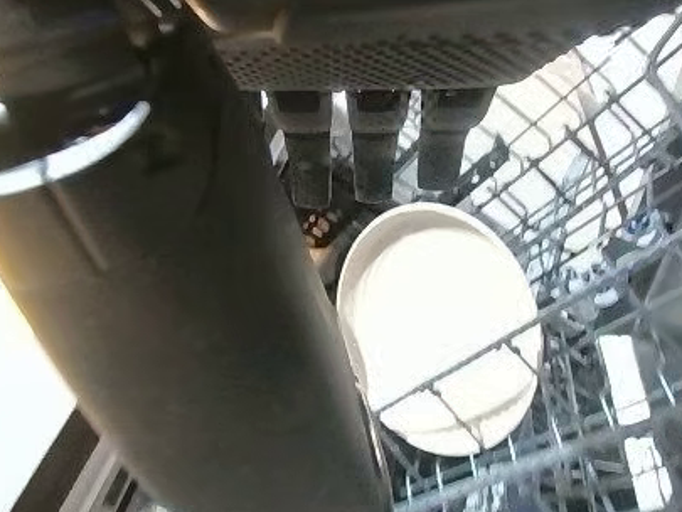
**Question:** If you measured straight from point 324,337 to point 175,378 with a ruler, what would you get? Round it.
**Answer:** 2 centimetres

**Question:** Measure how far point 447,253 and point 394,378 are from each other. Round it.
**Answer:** 12 centimetres

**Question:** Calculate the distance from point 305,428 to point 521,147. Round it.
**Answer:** 54 centimetres

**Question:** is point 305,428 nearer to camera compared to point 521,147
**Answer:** yes

